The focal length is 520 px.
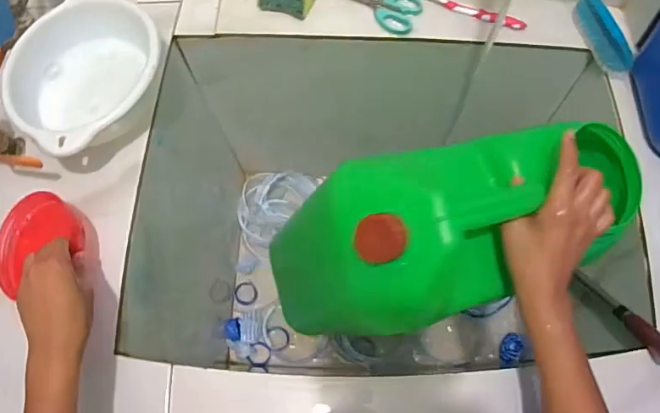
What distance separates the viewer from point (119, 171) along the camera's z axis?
573mm

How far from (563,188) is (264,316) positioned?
605 millimetres

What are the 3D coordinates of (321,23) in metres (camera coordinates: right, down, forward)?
(-0.011, -0.235, 0.646)

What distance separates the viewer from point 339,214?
45.5 cm

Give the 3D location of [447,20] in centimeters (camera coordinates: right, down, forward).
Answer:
(15.7, -24.1, 64.4)

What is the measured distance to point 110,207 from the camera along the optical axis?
21.94 inches

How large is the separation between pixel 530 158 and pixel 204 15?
17.81 inches

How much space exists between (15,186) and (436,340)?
71.2 centimetres

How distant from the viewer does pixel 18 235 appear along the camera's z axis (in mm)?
526

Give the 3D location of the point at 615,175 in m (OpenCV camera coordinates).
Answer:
(0.317, -0.023, 0.519)

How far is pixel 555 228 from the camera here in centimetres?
41.8

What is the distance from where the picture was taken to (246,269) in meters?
0.95

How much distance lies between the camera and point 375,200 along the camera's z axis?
0.42 m

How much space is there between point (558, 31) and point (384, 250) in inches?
18.51

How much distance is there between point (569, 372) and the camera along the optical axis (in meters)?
0.39

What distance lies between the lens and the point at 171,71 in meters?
0.64
